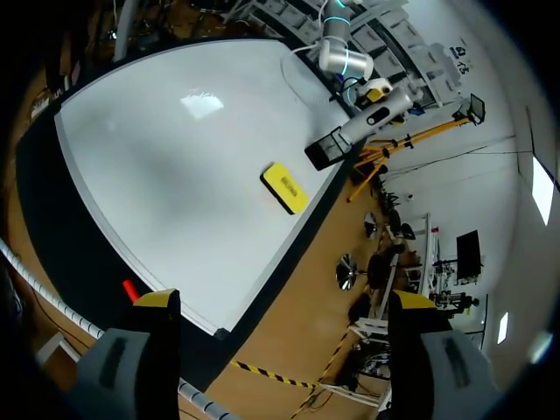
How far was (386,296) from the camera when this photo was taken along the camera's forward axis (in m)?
1.923

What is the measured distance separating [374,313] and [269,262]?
7.694 feet

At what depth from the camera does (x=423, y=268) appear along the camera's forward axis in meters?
1.506

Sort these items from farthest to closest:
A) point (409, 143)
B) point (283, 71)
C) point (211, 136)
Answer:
point (409, 143) > point (283, 71) > point (211, 136)

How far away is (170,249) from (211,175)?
145 mm

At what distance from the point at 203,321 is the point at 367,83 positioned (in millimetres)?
627

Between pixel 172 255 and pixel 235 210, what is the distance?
0.135m

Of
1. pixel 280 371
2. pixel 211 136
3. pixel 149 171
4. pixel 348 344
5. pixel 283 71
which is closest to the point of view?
pixel 149 171

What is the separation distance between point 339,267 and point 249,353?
3.620ft

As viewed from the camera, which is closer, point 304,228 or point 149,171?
point 149,171

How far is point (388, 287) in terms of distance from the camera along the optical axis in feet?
6.488

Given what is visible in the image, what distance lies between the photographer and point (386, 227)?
253.7cm

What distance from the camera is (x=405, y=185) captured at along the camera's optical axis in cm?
240.3

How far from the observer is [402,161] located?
2199 mm

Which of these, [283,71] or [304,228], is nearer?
[304,228]

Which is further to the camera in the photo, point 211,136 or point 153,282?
point 211,136

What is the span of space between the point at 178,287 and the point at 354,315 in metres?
1.880

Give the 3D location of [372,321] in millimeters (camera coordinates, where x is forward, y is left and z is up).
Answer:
(1457, -872, -1066)

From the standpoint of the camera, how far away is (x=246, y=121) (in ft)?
1.219

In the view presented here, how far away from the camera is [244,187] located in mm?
339

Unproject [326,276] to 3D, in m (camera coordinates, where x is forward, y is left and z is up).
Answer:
(1.550, -0.376, -0.558)

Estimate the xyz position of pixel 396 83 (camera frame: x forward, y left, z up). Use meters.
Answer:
(1.270, -1.152, 1.342)

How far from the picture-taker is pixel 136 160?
0.221m
